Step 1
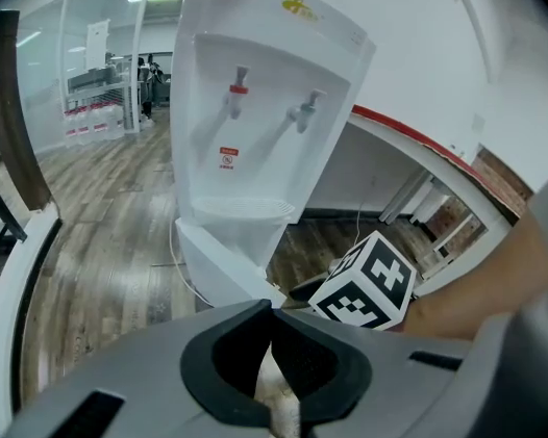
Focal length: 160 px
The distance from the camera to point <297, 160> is 0.334 m.
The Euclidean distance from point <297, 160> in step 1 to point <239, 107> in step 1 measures 0.171 m.
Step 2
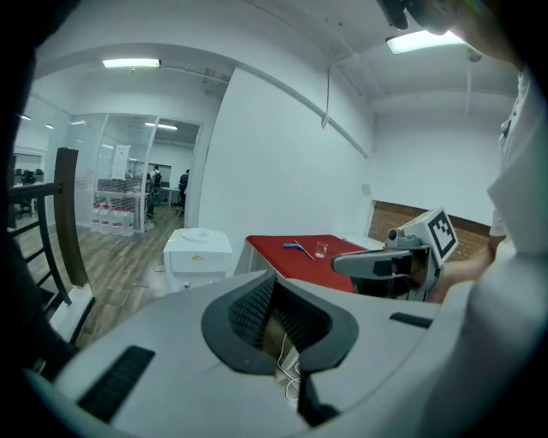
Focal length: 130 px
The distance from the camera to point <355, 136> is 1.526 m.
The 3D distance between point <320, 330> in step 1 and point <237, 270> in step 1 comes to 0.250 m.
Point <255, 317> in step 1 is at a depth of 0.083 m.
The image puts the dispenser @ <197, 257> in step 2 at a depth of 0.481 m.
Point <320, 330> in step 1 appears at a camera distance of 0.069 m.
